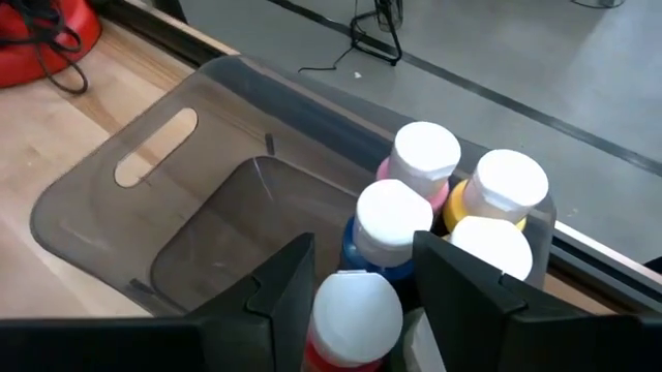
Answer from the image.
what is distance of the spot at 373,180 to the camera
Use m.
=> Approx. 0.250 m
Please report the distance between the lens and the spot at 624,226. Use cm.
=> Approx. 120.1 cm
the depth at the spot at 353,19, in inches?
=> Approx. 72.5 in
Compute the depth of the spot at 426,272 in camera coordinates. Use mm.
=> Approx. 92 mm
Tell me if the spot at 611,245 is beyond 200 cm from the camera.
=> No
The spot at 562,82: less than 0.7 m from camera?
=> No
